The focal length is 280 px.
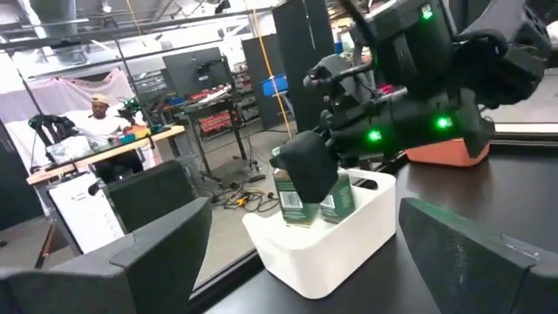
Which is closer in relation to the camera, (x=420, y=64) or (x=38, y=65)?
(x=420, y=64)

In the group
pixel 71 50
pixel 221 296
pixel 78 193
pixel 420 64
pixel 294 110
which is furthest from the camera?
pixel 71 50

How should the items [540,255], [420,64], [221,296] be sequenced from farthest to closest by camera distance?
[221,296] → [420,64] → [540,255]

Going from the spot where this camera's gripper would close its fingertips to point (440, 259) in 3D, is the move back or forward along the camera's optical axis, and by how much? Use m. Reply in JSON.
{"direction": "back", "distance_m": 0.027}

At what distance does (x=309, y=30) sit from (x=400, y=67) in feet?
9.13

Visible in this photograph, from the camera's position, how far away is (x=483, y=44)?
0.21 meters

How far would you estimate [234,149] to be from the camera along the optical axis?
431.2 cm

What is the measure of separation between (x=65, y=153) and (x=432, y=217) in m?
2.76

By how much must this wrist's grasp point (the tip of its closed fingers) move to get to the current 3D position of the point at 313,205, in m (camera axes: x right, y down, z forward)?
(0.033, 0.043, 0.275)

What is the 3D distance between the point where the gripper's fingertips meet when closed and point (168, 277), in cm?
5.5

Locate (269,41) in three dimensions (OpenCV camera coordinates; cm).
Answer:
(-18.3, -185.2, 442.4)

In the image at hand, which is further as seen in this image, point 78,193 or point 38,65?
point 38,65

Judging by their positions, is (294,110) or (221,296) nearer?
(221,296)

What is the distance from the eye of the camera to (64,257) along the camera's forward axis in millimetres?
2607

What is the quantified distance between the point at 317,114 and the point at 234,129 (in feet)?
3.40

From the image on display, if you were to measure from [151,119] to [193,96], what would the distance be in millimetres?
532

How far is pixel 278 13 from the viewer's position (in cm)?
307.9

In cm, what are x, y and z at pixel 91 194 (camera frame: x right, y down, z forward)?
(-74.2, 13.8, 109.2)

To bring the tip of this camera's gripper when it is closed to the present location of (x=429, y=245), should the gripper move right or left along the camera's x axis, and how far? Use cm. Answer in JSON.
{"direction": "right", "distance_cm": 3.6}

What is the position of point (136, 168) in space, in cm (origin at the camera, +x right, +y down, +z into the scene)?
(-137.9, 8.7, 267.5)

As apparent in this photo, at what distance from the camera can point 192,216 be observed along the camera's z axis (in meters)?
0.09

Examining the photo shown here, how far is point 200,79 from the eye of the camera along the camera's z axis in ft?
9.76

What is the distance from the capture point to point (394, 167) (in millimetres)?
603

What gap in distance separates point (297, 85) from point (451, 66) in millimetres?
3162

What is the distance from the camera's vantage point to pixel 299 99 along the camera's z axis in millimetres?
3353

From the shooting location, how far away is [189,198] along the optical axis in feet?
8.39

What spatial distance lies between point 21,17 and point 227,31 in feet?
8.89
